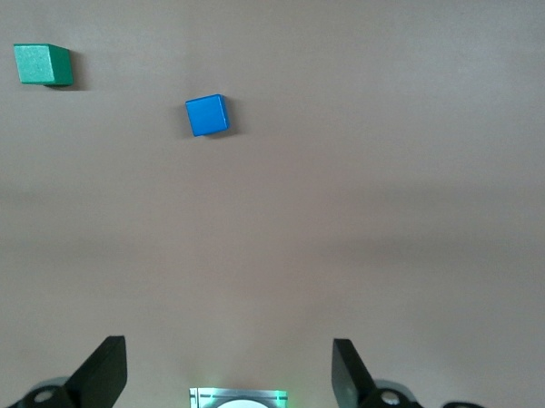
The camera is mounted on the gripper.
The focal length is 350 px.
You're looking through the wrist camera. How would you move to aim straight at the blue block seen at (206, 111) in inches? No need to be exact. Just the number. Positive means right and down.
[-2, -7]
